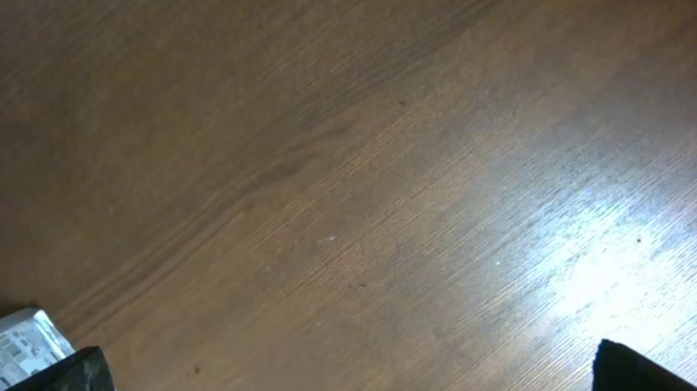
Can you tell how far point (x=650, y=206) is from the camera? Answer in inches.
Roughly 15.0 inches from the viewpoint.

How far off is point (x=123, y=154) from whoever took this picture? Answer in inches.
I'd estimate 13.9 inches.

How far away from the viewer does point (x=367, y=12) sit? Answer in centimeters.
Somewhere near 35.5 centimeters.

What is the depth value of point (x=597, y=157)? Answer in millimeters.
I'd say 376 millimeters.

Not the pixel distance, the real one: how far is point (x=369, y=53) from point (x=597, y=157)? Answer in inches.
I'd say 7.9 inches.

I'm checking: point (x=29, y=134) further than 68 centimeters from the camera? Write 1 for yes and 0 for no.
0

